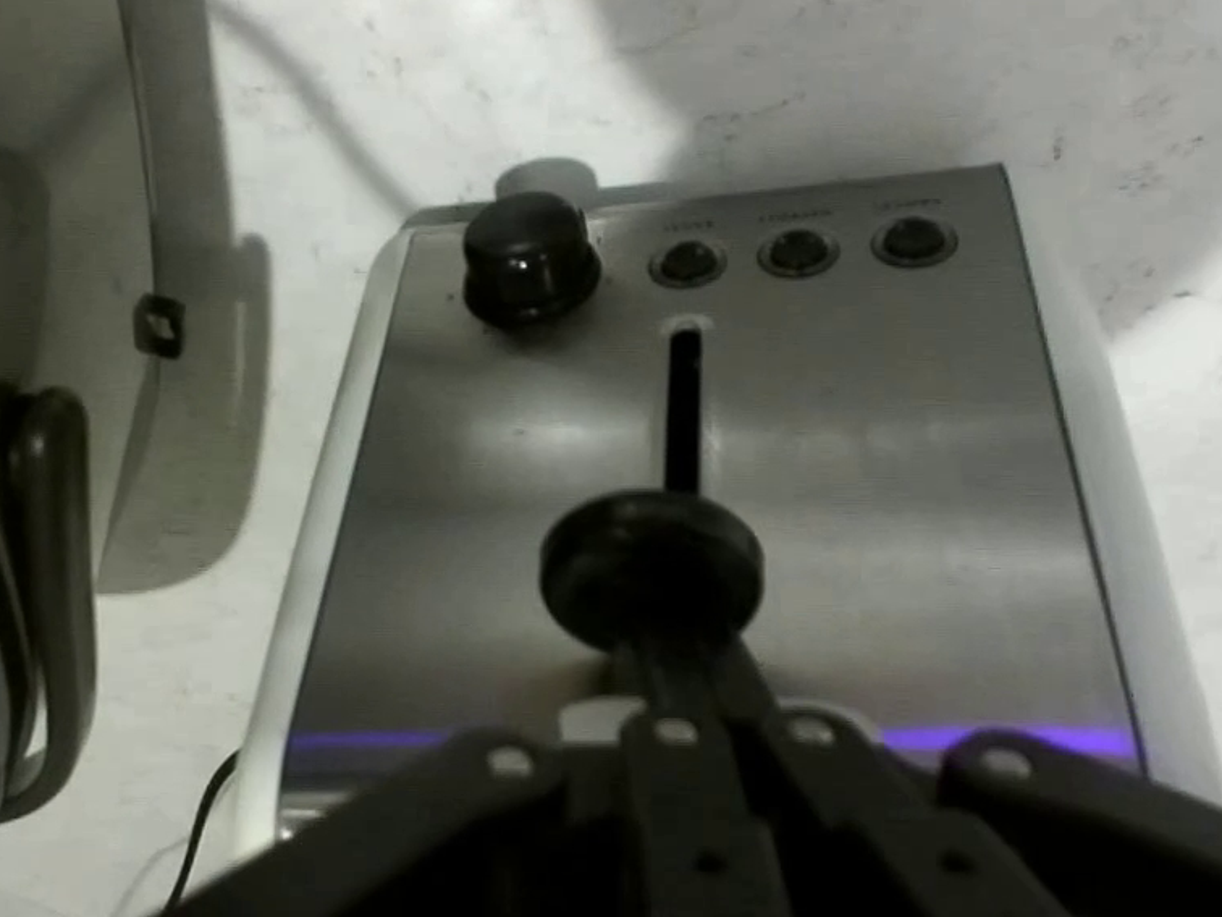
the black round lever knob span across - 1.2 inches
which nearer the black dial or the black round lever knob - the black round lever knob
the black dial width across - 1.1 inches
